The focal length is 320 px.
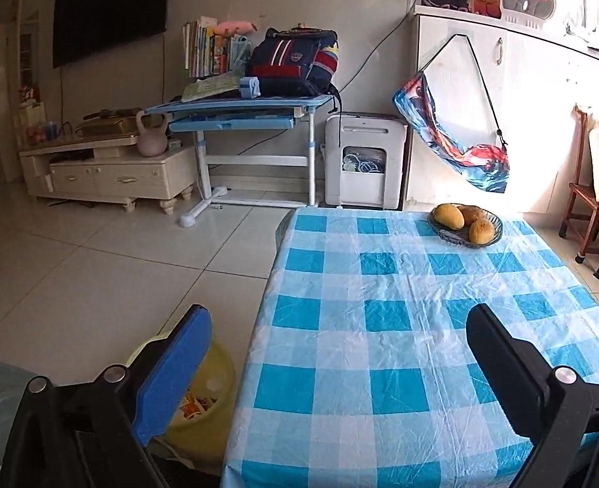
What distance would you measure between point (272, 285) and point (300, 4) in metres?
1.480

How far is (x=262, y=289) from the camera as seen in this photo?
3.585ft

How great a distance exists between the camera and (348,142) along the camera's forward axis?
1343mm

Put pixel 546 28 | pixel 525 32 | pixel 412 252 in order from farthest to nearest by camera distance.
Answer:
pixel 546 28, pixel 525 32, pixel 412 252

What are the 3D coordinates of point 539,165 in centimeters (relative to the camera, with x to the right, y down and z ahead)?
(113.7, -35.7, 116.6)

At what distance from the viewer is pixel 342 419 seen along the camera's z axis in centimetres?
26.0

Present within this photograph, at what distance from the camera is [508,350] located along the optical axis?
0.077 metres

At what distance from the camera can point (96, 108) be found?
178.8 centimetres

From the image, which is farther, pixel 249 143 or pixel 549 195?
pixel 249 143

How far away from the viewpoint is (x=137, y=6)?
1.316 m

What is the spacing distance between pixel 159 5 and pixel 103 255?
137.8 centimetres

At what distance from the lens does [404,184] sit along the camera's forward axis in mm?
1420

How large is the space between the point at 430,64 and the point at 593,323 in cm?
118.4

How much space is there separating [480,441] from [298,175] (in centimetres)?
161.9

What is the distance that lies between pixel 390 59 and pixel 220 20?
3.055ft

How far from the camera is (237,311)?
3.281 ft

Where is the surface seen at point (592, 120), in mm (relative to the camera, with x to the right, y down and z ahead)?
(1363, -556, 924)

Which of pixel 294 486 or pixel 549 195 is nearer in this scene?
pixel 294 486

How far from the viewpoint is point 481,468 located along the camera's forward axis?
7.50 inches

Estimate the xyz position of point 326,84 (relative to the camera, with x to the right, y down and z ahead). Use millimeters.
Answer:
(93, -605, 1104)

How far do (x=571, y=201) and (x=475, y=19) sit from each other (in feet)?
3.289

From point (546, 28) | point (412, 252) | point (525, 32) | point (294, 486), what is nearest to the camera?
point (294, 486)

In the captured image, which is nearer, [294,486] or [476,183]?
[294,486]
